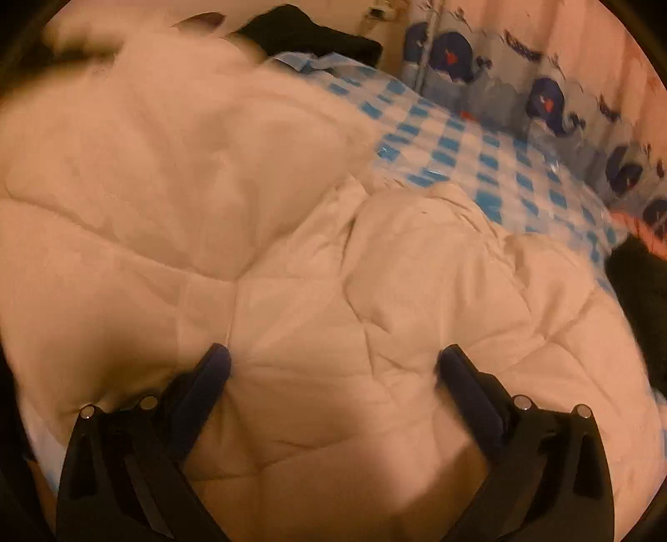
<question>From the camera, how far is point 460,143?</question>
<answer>54.9 centimeters</answer>
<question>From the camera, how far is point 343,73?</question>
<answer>59.7 centimeters</answer>
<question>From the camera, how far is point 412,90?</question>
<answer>66.2 centimeters</answer>
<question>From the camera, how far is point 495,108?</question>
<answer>67.4 centimeters</answer>
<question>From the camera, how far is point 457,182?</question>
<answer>43.6 centimeters</answer>
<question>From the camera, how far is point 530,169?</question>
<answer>52.3 centimeters</answer>
